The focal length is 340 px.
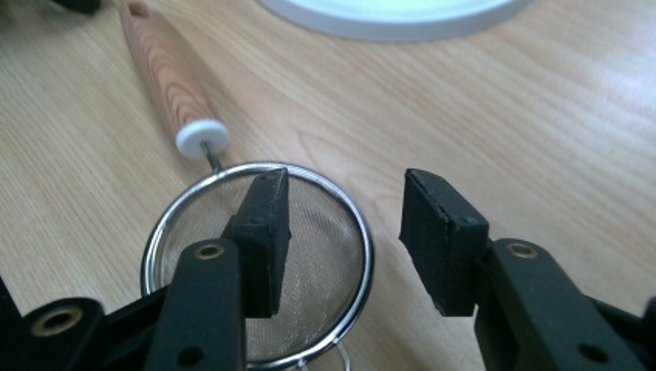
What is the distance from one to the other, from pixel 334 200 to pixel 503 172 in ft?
0.23

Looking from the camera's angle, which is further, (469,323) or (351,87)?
(351,87)

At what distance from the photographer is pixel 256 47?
18.0 cm

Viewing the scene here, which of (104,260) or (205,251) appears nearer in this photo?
(205,251)

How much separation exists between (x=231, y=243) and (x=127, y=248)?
8.8cm

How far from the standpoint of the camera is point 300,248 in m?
0.13

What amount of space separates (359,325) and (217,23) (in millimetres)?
174

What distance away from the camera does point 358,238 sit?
5.07 inches

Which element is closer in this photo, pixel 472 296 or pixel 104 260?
pixel 472 296

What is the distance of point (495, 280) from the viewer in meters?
0.07

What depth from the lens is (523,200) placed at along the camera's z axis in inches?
5.27

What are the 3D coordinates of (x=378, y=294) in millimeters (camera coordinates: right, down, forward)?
(18, 40, 121)

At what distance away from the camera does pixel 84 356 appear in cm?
5.0

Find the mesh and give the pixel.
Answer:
[325,232]

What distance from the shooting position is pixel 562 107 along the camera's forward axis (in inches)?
6.01

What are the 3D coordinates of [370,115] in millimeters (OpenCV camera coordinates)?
(20, -33, 156)

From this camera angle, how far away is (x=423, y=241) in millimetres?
88

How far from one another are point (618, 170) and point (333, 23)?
14.6 centimetres
